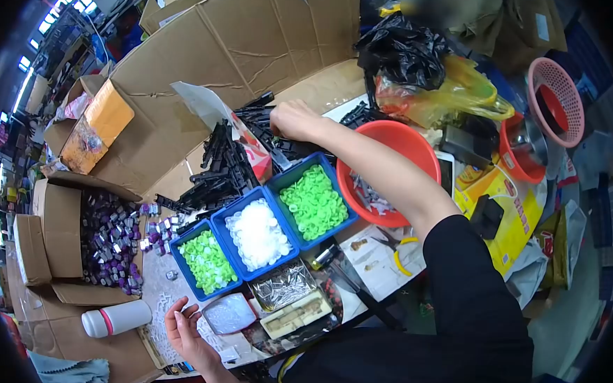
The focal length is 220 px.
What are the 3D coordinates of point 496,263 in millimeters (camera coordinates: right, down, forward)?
(458, 174, 341)

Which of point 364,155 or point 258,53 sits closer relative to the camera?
point 364,155

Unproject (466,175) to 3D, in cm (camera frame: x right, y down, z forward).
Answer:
(36.8, -3.7, 39.1)

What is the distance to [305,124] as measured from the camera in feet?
1.075

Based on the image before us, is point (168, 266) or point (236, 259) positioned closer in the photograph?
point (236, 259)

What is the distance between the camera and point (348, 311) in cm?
37.3

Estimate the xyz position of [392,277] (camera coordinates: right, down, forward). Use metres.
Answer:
(0.170, 0.170, 0.376)

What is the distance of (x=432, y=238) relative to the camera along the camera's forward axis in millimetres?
214

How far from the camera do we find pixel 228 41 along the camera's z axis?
12.78 inches

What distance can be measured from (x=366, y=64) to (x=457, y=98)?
10.14 inches

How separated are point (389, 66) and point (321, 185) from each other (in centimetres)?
31.5

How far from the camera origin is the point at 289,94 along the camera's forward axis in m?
0.489

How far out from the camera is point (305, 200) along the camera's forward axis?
40.2 cm

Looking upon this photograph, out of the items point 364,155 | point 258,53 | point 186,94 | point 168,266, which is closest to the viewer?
point 364,155

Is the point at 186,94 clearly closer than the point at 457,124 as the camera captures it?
Yes

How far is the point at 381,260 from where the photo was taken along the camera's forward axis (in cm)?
38.8

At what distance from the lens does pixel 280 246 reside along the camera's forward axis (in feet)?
1.237

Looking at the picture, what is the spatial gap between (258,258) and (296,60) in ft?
1.441

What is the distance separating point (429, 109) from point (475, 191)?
225 millimetres

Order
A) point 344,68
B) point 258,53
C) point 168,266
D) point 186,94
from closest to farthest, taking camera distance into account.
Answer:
point 186,94 → point 258,53 → point 168,266 → point 344,68

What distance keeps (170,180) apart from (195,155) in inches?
3.77

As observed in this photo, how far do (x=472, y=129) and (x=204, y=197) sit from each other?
0.629m

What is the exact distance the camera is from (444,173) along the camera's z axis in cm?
52.1
